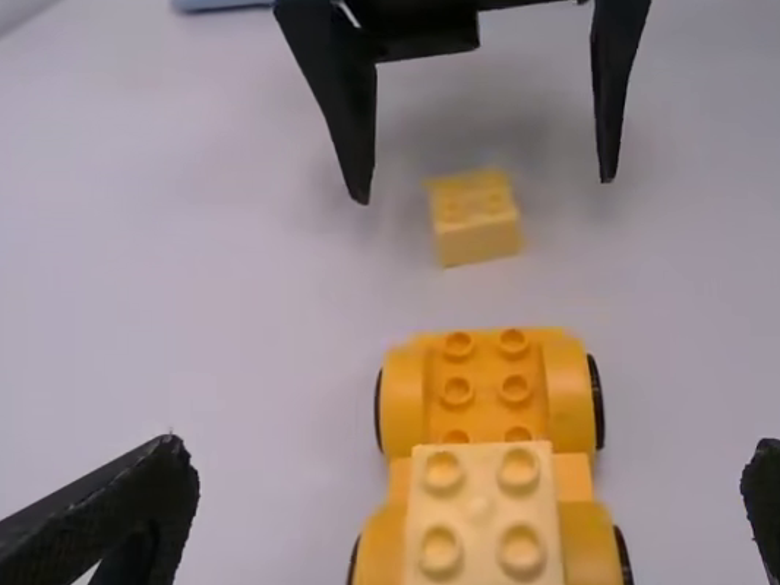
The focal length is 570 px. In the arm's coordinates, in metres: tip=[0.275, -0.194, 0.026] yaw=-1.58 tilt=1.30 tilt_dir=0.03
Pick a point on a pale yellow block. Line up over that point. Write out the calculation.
Pale yellow block: at (482, 512)
Going straight down, the gripper lands at: (489, 540)
Error right in the picture ~ -0.002 m
Error up in the picture ~ 0.005 m
Picture right, in the arm's axes = (cos(yaw), sin(yaw)) = (cos(-1.58), sin(-1.58)) = (-0.009, -1.000)
Picture up, in the arm's axes = (-sin(yaw), cos(yaw)) = (1.000, -0.009)
Move = error right * picture right + error up * picture up = -0.002 * (-0.009, -1.000) + 0.005 * (1.000, -0.009) = (0.005, 0.002) m
New position = tip + move = (0.275, -0.194) + (0.005, 0.002) = (0.280, -0.192) m
Length of the move = sqrt(0.005**2 + 0.002**2) = 0.005 m
Lined up to begin with (within 0.02 m)? 0.005 < 0.02, so yes
